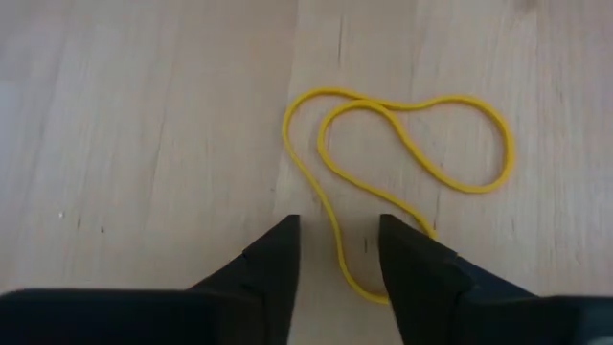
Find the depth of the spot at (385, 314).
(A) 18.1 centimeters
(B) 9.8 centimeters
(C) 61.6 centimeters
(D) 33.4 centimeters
(B)
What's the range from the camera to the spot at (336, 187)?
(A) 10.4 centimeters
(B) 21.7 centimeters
(A)
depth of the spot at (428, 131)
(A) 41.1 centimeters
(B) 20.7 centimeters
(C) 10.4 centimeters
(C)
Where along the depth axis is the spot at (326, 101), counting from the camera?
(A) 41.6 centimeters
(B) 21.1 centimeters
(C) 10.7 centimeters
(C)
